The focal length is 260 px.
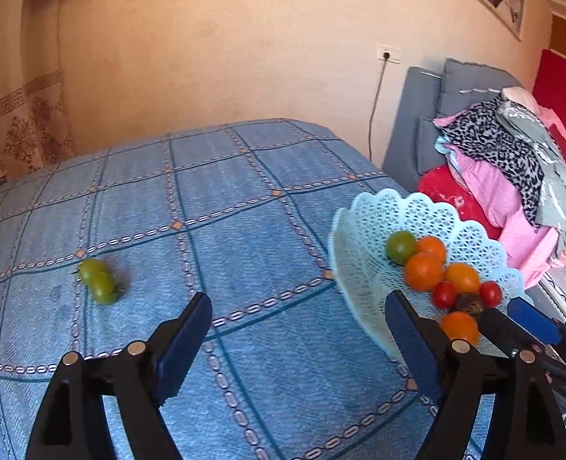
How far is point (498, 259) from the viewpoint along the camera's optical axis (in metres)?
0.211

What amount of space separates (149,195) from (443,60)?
1.794 metres

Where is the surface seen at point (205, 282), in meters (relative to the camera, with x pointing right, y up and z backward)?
(-0.072, -0.048, -0.228)

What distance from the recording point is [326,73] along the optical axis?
3.425 ft

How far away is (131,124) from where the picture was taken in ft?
2.866

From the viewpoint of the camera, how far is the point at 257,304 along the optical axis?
0.217 meters

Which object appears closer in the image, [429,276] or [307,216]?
[429,276]

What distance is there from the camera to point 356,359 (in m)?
0.182

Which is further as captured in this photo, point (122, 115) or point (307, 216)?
point (122, 115)

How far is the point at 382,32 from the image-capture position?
37.55 inches

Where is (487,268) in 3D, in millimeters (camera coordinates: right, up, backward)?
(226, -44, -218)

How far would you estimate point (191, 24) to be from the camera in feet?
2.314

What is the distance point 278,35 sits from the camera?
852 mm

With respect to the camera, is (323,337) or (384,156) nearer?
(323,337)

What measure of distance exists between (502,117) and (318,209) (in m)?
1.388

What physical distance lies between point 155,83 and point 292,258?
0.969 metres

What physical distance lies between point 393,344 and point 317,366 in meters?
0.075

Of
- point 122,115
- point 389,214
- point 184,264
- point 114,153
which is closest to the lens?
point 184,264

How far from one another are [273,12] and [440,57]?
1109 millimetres

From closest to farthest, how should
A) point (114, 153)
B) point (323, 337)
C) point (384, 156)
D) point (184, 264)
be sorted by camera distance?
point (323, 337) → point (184, 264) → point (114, 153) → point (384, 156)

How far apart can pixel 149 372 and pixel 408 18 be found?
1623 millimetres

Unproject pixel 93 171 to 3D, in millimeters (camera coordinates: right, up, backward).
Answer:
(-327, 97, -346)

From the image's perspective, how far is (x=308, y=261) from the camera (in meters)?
0.254
